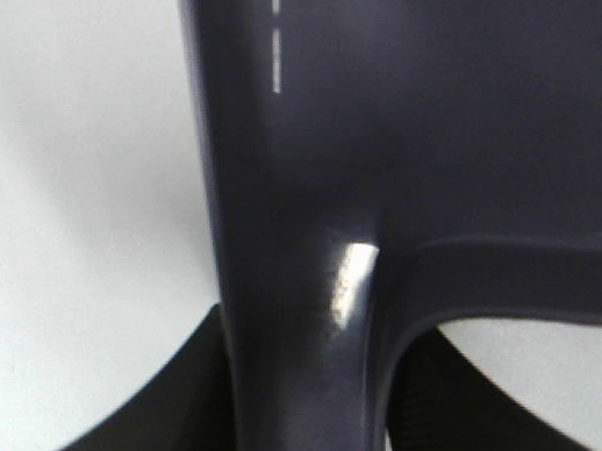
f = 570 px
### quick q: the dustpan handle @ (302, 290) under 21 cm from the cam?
Yep

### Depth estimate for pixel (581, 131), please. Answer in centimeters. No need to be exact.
10 cm

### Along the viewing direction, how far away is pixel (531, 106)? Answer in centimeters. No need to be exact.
10 cm

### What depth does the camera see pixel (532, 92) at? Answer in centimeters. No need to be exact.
10 cm

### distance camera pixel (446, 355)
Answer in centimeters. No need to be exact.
10 cm

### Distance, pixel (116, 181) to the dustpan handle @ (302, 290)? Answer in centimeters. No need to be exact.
4 cm

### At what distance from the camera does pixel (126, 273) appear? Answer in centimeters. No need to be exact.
13 cm

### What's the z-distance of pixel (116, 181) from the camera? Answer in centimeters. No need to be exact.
12 cm

